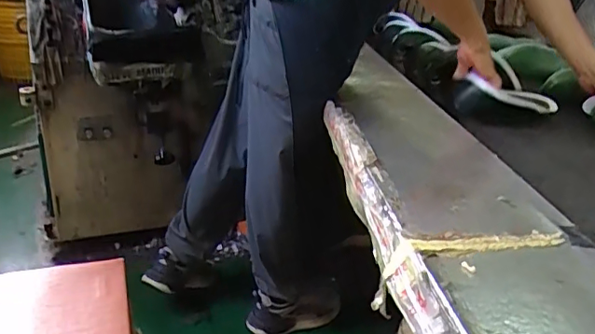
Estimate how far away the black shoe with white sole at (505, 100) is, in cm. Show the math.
Opposite edges: (458, 84), (552, 114)
True span ≈ 22.2 cm
Span in the image = √((552 - 458)² + (114 - 84)²) = 99 px
Focal length ≈ 540 px
Depth = focal length × true span / span in the image = 540 × 22.2 / 99 = 121.1 cm
